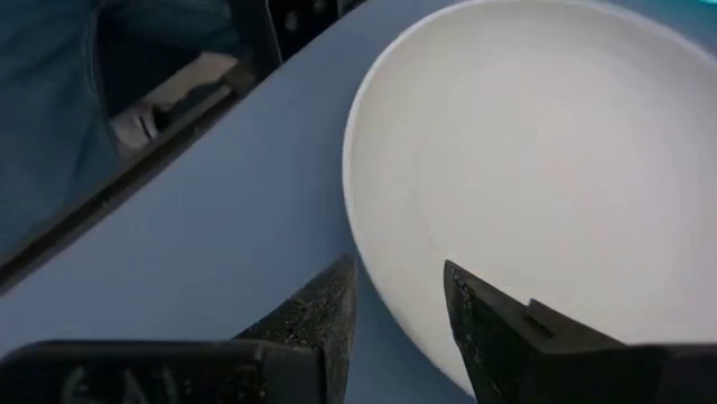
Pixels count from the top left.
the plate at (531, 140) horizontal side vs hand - right
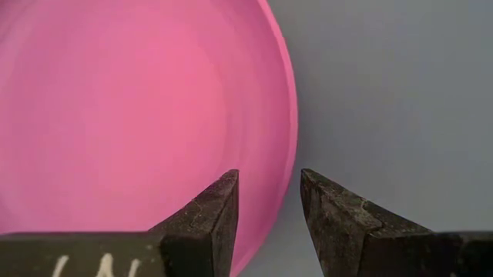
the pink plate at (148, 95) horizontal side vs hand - left
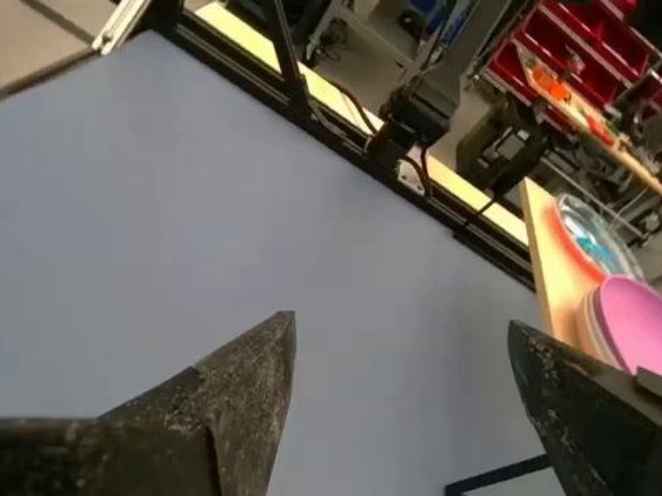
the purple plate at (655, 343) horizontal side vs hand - right
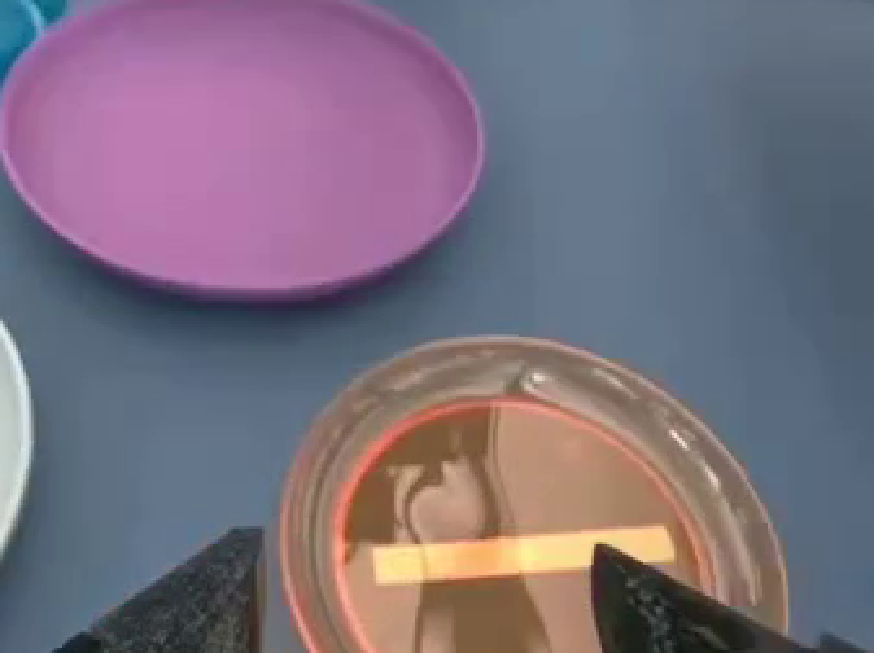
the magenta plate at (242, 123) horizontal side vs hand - left
